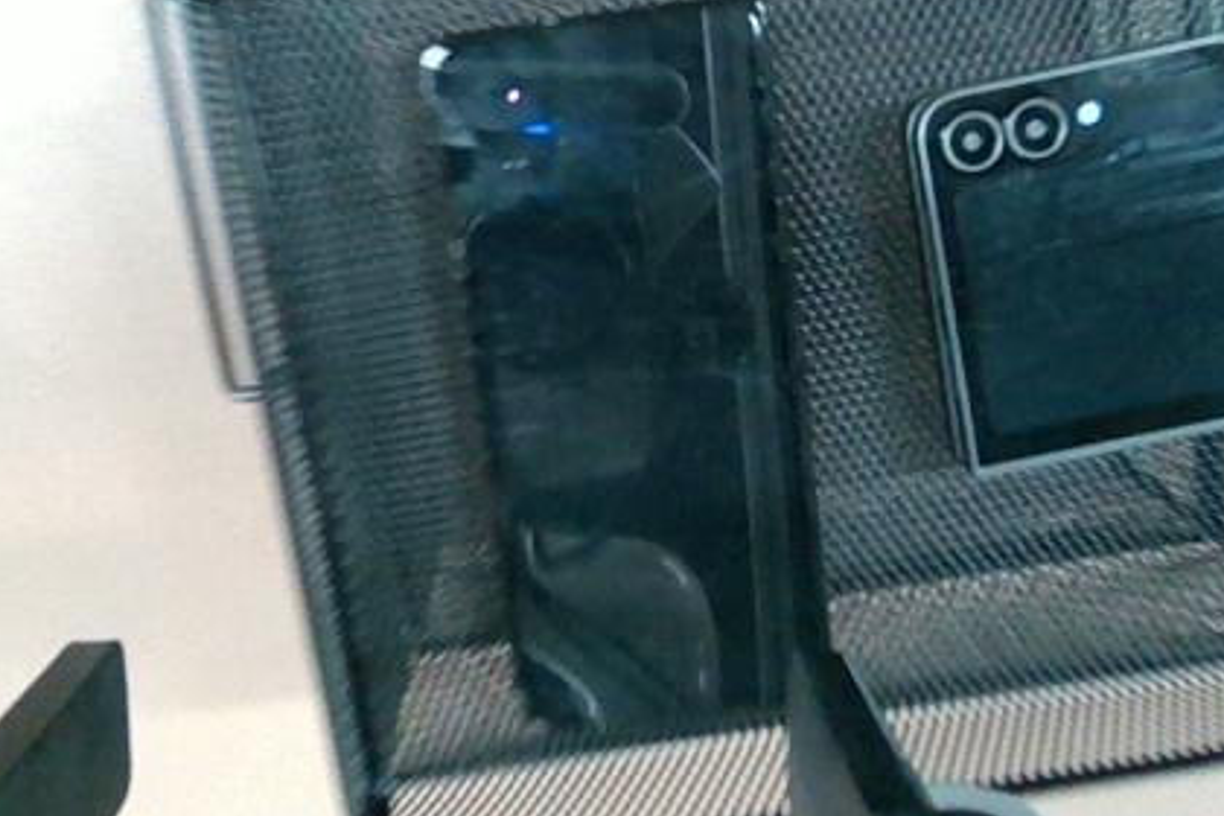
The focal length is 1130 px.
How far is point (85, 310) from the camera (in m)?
0.379
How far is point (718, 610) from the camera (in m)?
0.264
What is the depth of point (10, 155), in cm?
37.0
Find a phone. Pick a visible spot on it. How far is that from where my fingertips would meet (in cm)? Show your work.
Where the fingertips would meet: pixel (469, 677), depth ≈ 16.4 cm
Phone: pixel (1097, 196), depth ≈ 23.4 cm
Forward = object depth - fingertip depth = 23.4 - 16.4 = 7.0 cm
Right of the fingertips ≈ 12.6 cm
Down from the fingertips ≈ -7.4 cm
Distance = √(forward² + right² + down²) = √(7.0² + 12.6² + (-7.4)²) = 16.2 cm
